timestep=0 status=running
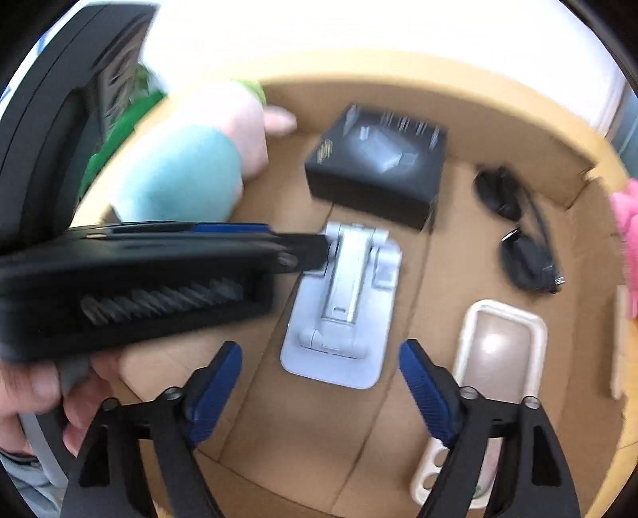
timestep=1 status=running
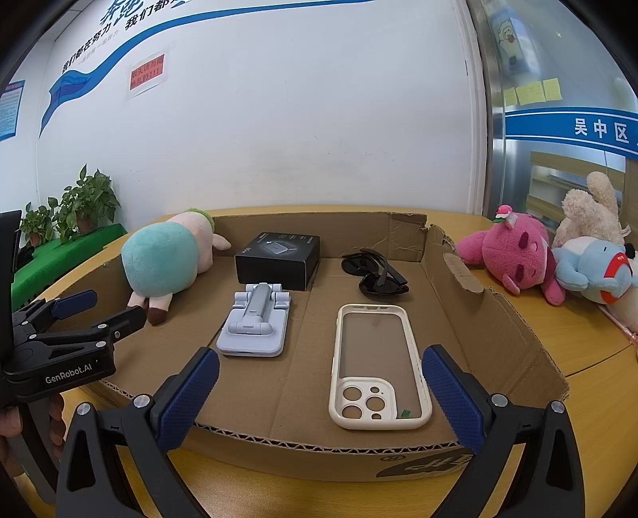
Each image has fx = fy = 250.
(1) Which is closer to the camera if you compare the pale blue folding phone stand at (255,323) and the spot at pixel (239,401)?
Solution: That would be the spot at pixel (239,401).
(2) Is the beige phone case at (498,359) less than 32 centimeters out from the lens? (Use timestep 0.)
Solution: yes
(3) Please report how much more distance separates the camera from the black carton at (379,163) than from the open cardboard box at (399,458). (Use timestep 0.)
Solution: Looks like 4.2 centimeters.
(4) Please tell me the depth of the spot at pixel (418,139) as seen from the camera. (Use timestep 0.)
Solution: Depth: 17.4 centimeters.
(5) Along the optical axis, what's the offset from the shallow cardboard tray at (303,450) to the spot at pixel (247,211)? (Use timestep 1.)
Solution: Around 73.2 centimeters deeper.
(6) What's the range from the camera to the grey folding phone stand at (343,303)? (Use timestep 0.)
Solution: It's roughly 15.5 centimeters from the lens.
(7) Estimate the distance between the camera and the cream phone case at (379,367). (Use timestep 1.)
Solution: Looks like 19.4 centimeters.
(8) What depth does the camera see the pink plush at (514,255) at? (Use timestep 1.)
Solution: Its depth is about 27.1 centimeters.
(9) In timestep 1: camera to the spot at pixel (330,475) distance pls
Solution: Looks like 10.1 centimeters.
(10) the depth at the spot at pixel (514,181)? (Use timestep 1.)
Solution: Somewhere near 62.8 centimeters.
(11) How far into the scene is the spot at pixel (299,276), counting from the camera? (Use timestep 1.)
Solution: About 30.5 centimeters from the camera.
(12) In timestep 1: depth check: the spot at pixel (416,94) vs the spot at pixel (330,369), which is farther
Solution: I think the spot at pixel (416,94).
